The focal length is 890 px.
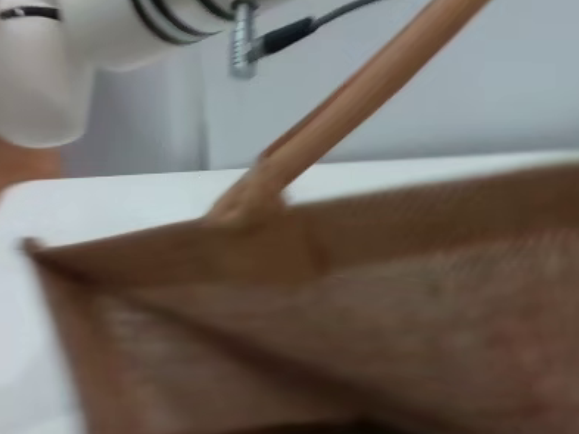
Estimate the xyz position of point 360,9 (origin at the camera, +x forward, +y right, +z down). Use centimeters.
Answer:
(81.9, 6.4, -18.7)

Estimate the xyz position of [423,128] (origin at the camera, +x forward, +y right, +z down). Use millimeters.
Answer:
(870, 129, -85)

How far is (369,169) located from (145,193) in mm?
208

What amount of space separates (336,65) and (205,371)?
19.90 inches

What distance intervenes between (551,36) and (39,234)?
1.635ft

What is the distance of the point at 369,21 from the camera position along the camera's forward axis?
32.39 inches

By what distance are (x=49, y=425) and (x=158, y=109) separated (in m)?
0.437

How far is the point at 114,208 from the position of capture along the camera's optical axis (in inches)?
30.04

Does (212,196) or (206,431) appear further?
(212,196)

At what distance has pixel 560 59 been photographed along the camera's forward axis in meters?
0.859

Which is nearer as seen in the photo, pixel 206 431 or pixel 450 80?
pixel 206 431

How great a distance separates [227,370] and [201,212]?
0.380m

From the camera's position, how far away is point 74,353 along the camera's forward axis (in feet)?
1.177

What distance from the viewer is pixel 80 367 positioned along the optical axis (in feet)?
1.171

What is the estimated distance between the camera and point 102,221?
0.741 m

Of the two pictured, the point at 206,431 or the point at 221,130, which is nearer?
the point at 206,431

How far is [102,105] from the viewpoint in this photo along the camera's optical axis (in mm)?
919

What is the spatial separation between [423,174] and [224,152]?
0.189 metres

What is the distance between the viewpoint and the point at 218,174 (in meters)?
0.830

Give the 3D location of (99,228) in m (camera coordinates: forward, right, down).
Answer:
(0.726, -0.156, 0.010)

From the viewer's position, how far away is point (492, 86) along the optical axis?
861 millimetres
